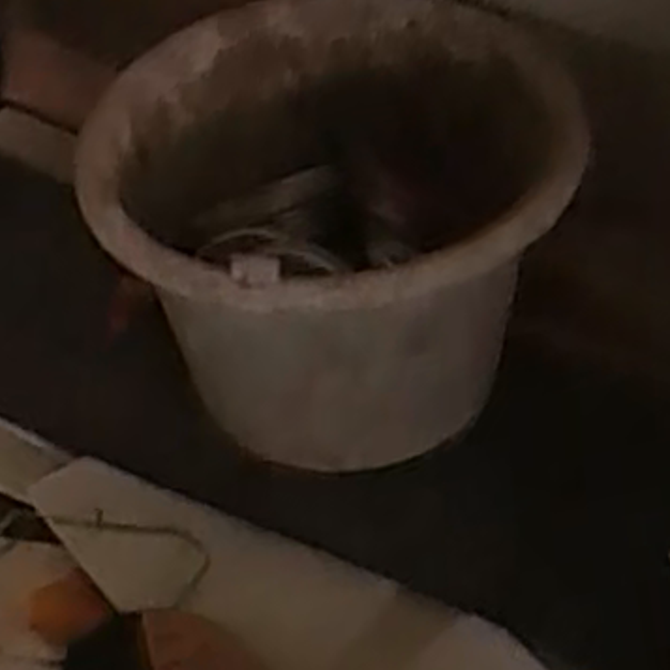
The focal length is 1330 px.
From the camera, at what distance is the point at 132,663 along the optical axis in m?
0.79

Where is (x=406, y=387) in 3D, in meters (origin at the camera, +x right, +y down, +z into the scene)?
(0.040, 0.030, 0.754)

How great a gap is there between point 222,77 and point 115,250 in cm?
20.0

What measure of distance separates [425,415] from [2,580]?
0.931 feet

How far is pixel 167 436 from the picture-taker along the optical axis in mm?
922

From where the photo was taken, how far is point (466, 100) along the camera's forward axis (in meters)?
0.82

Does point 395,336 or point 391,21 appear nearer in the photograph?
point 395,336

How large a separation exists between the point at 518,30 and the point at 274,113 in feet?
0.52

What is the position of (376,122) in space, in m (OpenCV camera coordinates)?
(0.026, -0.134, 0.842)

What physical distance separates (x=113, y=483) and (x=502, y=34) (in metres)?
0.36

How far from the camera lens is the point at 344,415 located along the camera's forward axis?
0.77 m

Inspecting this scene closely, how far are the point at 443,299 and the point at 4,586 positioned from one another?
1.112 feet

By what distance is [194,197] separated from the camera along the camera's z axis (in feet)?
2.77

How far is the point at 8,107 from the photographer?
100.2 cm

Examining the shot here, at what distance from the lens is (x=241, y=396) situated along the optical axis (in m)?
0.76

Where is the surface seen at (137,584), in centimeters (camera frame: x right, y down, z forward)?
(-12.1, 15.3, 80.3)

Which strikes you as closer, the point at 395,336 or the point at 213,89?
the point at 395,336

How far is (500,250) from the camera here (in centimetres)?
64.9

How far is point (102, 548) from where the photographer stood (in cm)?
81.4

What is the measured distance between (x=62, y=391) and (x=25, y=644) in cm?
19.8
